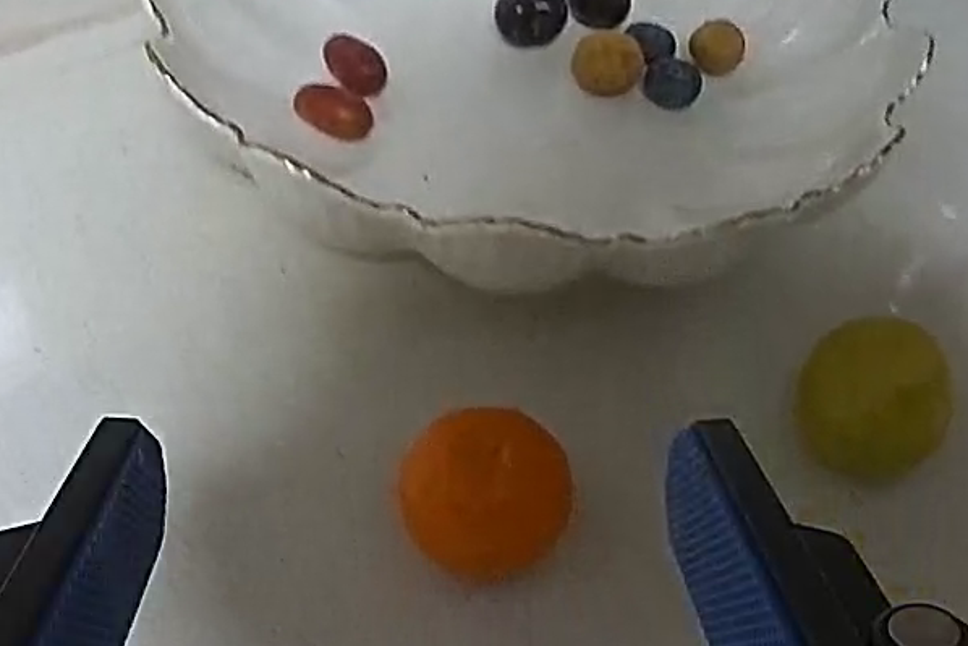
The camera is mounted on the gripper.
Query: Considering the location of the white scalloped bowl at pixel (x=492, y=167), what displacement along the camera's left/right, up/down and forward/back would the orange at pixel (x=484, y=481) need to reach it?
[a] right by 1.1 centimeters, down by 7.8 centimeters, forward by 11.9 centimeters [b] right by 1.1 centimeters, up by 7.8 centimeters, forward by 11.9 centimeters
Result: [b]
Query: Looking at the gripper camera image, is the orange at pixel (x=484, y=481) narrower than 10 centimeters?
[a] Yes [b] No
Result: [a]
